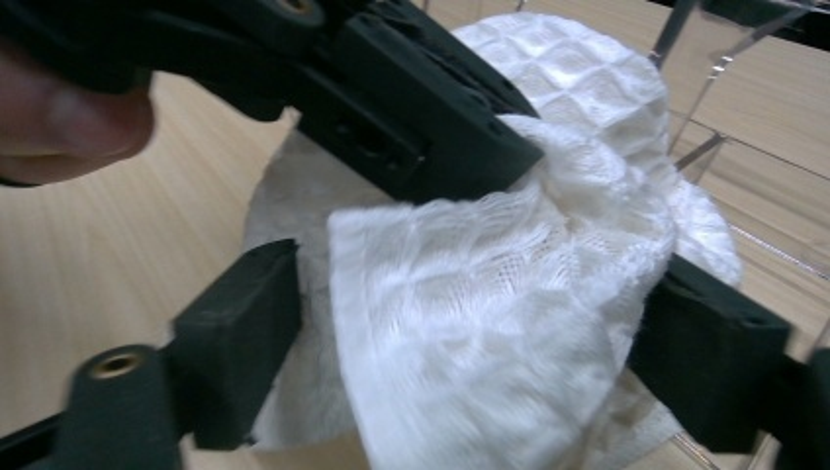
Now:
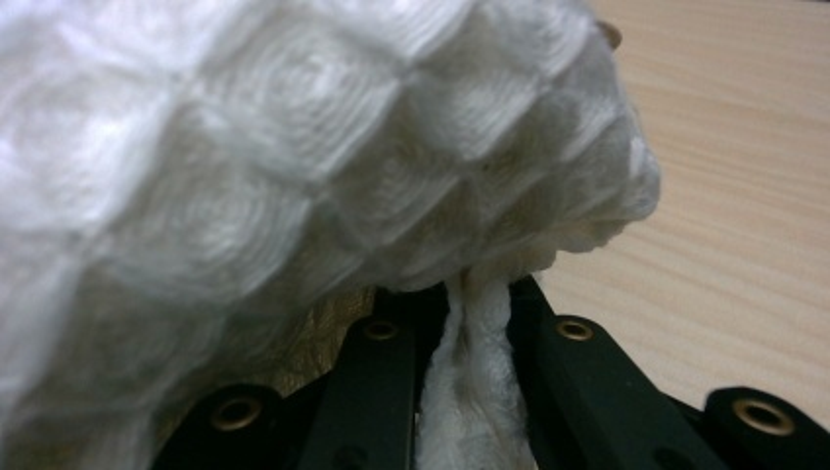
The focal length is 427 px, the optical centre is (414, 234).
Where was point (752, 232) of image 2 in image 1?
out of view
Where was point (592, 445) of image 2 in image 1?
on the gripper
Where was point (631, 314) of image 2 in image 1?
out of view
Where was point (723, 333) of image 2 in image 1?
out of view
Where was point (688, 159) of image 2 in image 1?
out of view
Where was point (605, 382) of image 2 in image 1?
on the gripper
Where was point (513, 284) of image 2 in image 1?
on the gripper
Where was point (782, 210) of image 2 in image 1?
out of view
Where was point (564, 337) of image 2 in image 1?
on the gripper
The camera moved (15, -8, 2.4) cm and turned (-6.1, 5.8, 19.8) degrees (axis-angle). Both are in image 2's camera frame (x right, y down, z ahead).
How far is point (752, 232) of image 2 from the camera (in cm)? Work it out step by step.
Match in image 1: out of view, so can't triangulate
Depth by eye ≈ 18.1 cm
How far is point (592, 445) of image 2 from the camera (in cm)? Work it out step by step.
Match in image 1: it moves with the camera, so can't triangulate
Depth by eye ≈ 5.2 cm
